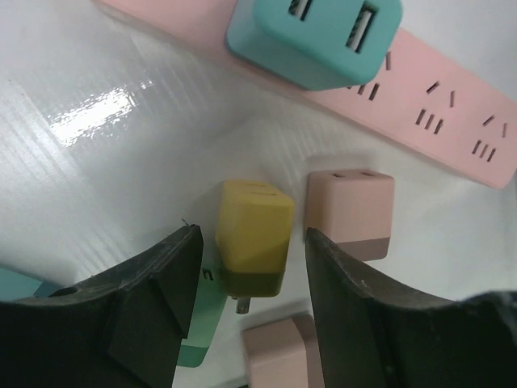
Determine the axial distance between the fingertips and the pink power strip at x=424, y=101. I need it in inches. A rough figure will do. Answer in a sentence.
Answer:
In the gripper's forward direction, the gap from the tips to the pink power strip at x=424, y=101 measures 2in.
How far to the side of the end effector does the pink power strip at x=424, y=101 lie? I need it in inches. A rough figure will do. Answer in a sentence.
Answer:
The side offset from the fingertips to the pink power strip at x=424, y=101 works out to 3in right.
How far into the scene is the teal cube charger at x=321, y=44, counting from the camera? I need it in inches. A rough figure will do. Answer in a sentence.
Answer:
The teal cube charger at x=321, y=44 lies at roughly 3in from the camera.
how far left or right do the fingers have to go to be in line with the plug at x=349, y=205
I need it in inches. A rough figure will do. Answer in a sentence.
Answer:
The sideways correction needed to align the end effector with the plug at x=349, y=205 is 2in right.
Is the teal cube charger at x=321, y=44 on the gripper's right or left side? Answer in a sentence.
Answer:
To reach the teal cube charger at x=321, y=44, the hand has to go right.
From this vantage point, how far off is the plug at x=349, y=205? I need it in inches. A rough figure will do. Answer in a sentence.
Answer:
The z-distance from the camera to the plug at x=349, y=205 is 6in.
